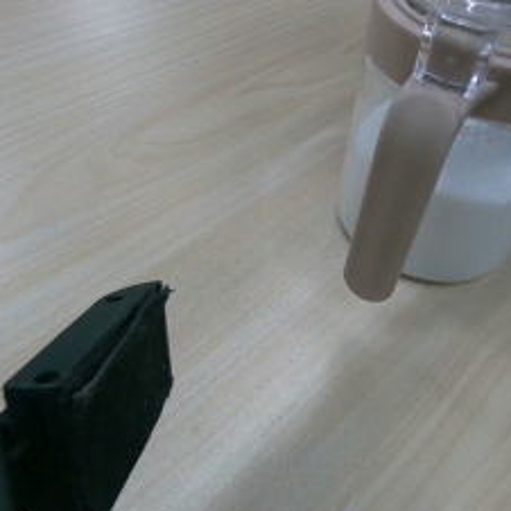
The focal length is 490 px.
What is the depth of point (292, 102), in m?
0.272
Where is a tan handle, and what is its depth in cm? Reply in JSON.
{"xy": [428, 114], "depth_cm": 11.7}
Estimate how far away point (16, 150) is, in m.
0.223
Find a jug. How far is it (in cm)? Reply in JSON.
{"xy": [491, 73], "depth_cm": 12.6}
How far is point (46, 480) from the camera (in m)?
0.066
